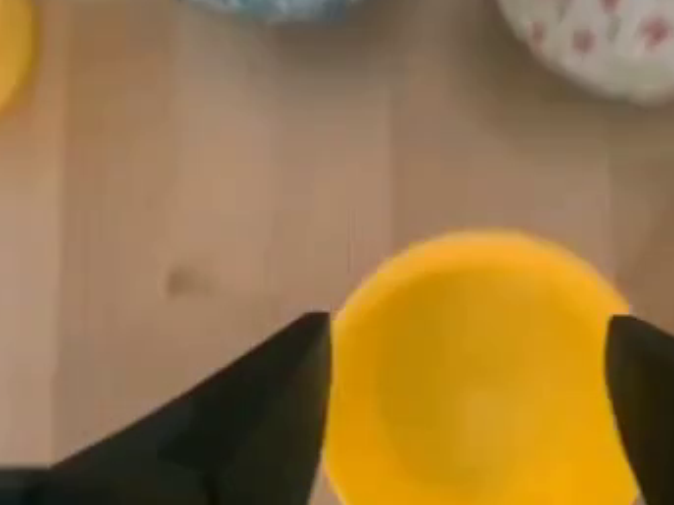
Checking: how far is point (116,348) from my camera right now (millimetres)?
268 mm.

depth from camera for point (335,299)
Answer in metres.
0.261 m.

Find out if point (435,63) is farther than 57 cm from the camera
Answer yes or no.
No.

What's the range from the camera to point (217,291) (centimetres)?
26.5 cm.

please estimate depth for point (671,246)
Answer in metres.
0.251 m.

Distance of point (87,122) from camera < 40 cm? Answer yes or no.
Yes.

